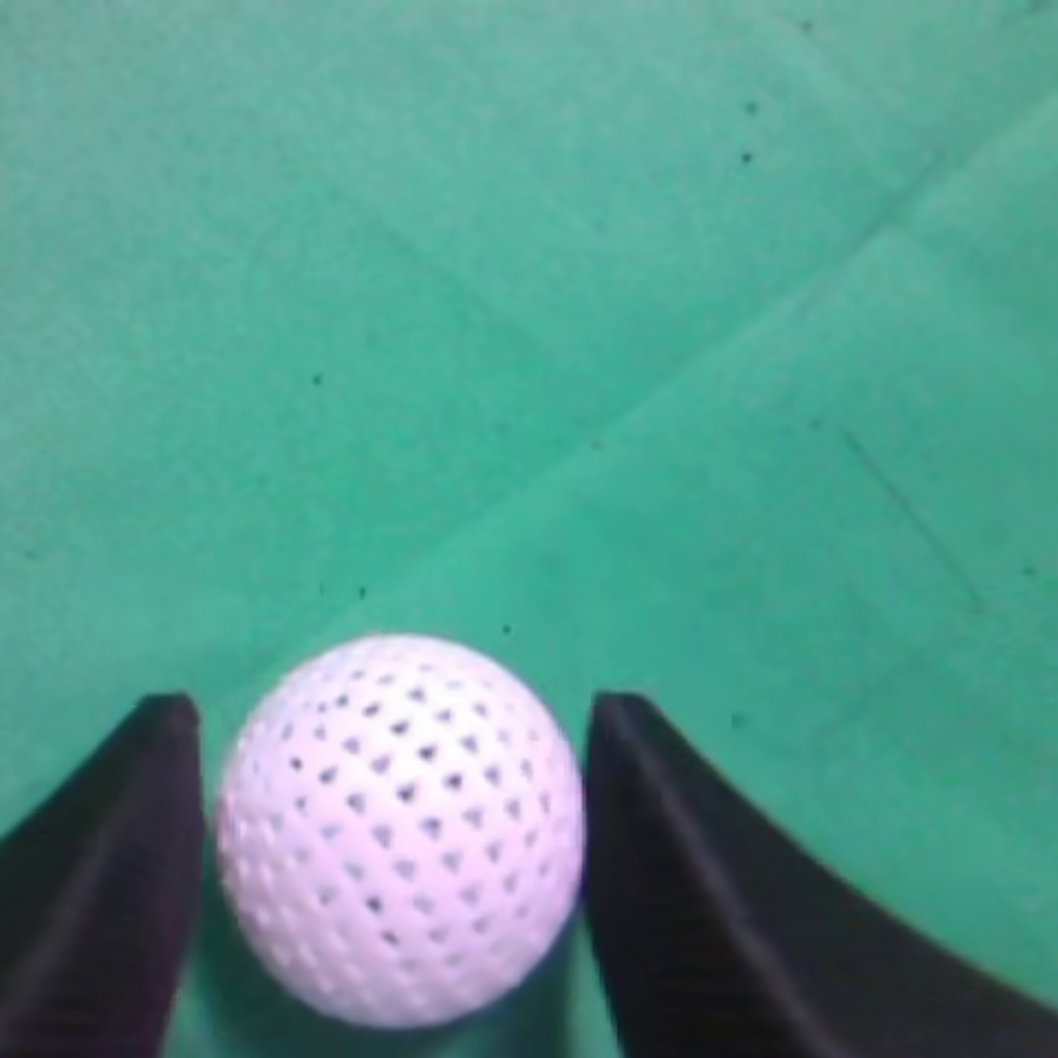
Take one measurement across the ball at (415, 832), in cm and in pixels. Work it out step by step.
Physical size ≈ 3.6 cm
Edge pixels: (217, 832), (583, 832)
Size in pixels = 583 - 217 = 366 px
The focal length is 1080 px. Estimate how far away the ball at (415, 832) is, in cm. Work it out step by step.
Distance from the camera = focal length × physical size / size in pixels = 1080 × 3.6 / 366 = 10.6 cm
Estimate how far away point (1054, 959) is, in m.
0.141
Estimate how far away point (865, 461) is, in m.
0.140
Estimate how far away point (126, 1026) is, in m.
0.085
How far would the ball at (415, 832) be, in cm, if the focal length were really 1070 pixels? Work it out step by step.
Distance from the camera = focal length × physical size / size in pixels = 1070 × 3.6 / 366 = 10.5 cm
